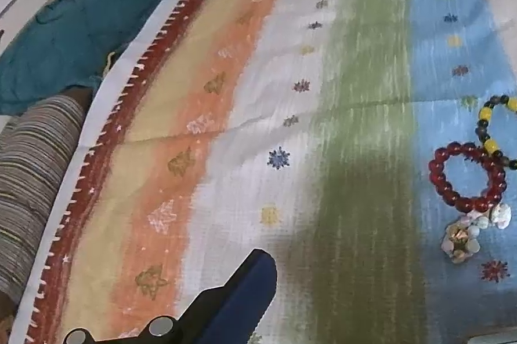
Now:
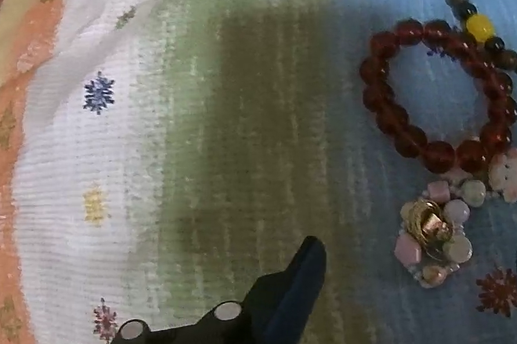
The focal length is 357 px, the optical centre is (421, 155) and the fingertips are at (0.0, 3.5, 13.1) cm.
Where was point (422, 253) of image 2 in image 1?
[454, 247]
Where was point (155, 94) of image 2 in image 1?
[317, 165]
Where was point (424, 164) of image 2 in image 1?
[457, 208]
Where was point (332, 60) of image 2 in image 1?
[416, 159]
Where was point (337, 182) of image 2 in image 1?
[416, 214]
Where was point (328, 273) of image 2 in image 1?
[407, 254]
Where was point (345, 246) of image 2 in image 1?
[417, 242]
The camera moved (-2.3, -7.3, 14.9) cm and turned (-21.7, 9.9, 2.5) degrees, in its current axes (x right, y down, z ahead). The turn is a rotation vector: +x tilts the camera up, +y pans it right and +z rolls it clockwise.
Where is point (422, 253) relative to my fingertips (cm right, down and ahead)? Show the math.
In image 1: (454, 247)
Lens distortion: small
Corrected for the turn = (454, 247) rotated by (21.7, -9.9, -2.5) degrees = (392, 109)
Shift in y = 109 - 253 = -144 px
Pixels from centre = 109 - 155 = -46 px
Depth = (focal length * move down - pixels from centre * move ahead) / shift = (357 * (-7.3) - (-46) * 14.9) / (-144) = (-2606.1 - (-685.4)) / (-144) = -1920.7 / (-144) = 13.3 cm
Right of the camera: about 0.0 cm
Down from the camera: about 3.8 cm
From the fingertips = (right, down, depth) - fingertips = (0.0, 3.8, 13.3) - (0.0, 3.5, 13.1) = (0.0, 0.3, 0.2) cm
Between the fingers? yes
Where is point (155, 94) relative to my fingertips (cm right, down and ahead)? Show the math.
In image 1: (317, 165)
Lens distortion: too large to triangulate
Estimated depth: about 13.8 cm
Right of the camera: about -13.1 cm
Down from the camera: about -3.0 cm
From the fingertips = (right, down, depth) - fingertips = (-13.1, -3.0, 13.8) - (0.0, 3.5, 13.1) = (-13.1, -6.5, 0.7) cm
Between the fingers? no
